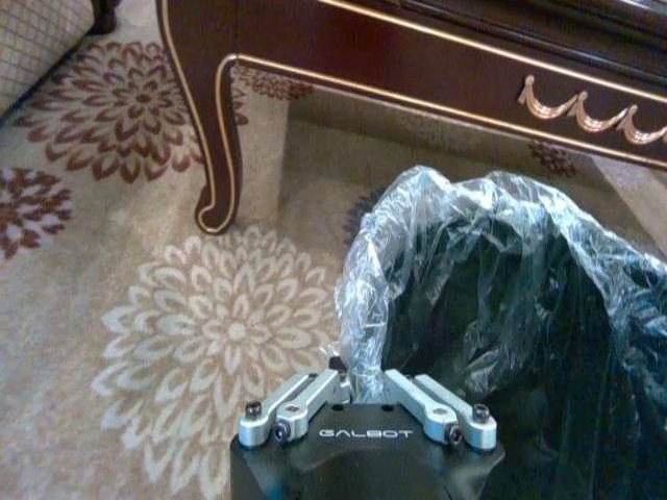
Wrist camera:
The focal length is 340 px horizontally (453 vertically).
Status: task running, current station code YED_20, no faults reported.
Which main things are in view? A gripper, a bin with a clear plastic liner, dark wooden furniture with gold trim, and a flower-patterned carpet are in view.
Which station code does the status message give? YED_20
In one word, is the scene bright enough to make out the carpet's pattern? Yes
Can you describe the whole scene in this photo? A robot gripper marked GALBOT is next to a dark bin lined with clear plastic. Behind it stands a dark reddish-brown piece of furniture with gold trim and a curved leg. The floor is covered by a beige carpet with large flower patterns in cream and brownish red.
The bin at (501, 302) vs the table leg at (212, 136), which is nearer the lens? the bin
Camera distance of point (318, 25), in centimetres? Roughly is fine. 53cm
